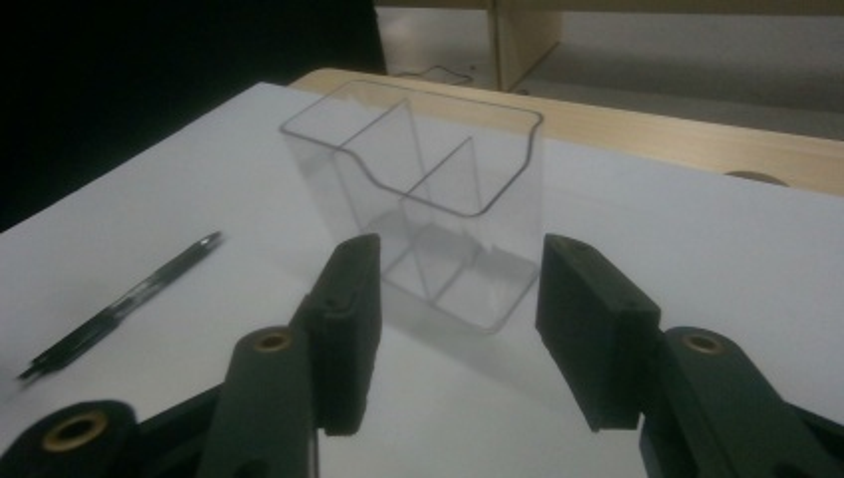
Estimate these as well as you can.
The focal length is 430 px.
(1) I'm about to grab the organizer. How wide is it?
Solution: Approximately 0.132 metres.
